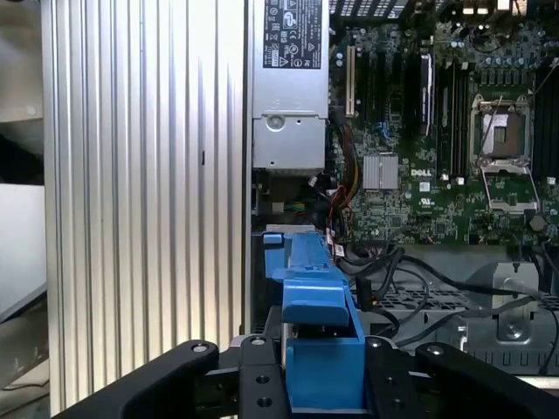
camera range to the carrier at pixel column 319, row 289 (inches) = 4.2
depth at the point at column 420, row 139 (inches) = 15.2
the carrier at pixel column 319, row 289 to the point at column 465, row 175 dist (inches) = 15.7
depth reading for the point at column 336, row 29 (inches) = 16.9
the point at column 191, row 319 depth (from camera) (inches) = 18.6
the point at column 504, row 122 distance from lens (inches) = 17.2
